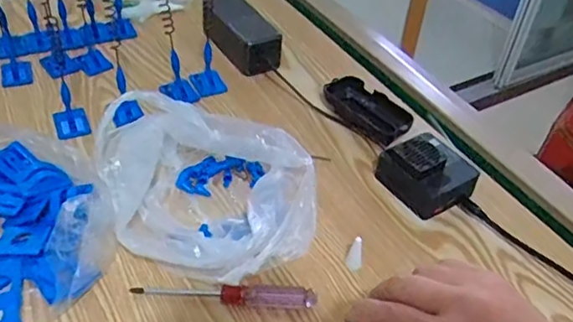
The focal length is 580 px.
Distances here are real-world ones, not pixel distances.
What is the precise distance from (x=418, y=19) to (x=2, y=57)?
1.066m

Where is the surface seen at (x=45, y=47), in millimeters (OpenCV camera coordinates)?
(-309, -146, 740)

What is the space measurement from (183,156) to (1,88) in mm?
257

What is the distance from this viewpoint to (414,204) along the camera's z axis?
568 millimetres

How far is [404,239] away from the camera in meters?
0.548

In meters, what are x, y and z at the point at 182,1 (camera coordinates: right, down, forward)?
(-0.151, -0.231, 0.835)

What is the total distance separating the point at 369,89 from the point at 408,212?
0.186 metres

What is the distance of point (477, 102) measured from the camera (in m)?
2.357

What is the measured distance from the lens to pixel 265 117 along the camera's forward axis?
26.57 inches

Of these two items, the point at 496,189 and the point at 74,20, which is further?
the point at 74,20

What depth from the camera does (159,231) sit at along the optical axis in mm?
509

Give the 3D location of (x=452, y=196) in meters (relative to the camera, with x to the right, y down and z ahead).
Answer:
(0.161, 0.034, 0.558)

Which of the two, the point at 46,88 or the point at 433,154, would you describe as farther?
the point at 46,88

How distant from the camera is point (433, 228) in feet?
1.843

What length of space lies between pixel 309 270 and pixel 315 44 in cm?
37.5

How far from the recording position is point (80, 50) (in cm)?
73.4

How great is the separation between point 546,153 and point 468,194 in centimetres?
50.3

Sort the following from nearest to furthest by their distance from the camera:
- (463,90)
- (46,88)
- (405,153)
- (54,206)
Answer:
(54,206) < (405,153) < (46,88) < (463,90)

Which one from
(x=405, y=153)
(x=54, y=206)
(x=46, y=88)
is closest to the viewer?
(x=54, y=206)

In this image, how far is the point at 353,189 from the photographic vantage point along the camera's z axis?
0.589 m

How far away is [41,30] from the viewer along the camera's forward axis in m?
0.736

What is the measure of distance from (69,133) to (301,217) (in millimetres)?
278
